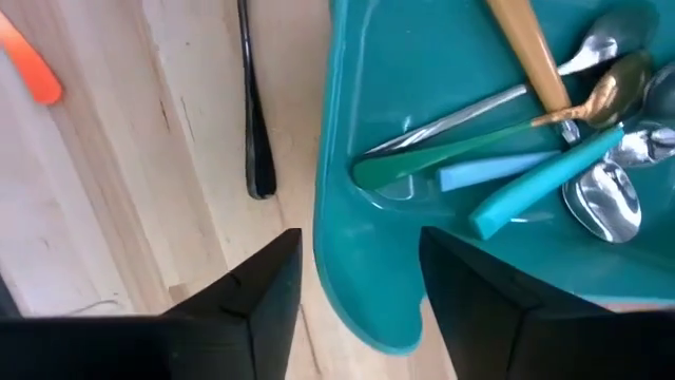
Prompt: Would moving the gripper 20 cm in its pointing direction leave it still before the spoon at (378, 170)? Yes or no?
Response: No

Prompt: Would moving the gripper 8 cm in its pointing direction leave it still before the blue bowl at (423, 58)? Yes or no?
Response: Yes

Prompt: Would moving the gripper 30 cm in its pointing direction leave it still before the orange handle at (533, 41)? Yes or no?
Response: No

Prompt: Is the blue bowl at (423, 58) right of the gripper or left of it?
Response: Right, as far as I can tell.

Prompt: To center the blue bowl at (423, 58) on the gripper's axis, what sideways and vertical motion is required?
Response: You'd move 4.1 cm right and 5.6 cm up.

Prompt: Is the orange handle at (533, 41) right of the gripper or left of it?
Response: Right, judging by the image.

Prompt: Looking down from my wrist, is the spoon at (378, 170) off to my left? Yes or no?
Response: No

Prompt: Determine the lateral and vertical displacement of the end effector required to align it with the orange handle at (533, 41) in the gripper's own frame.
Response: Move 10.3 cm right and 6.6 cm up.

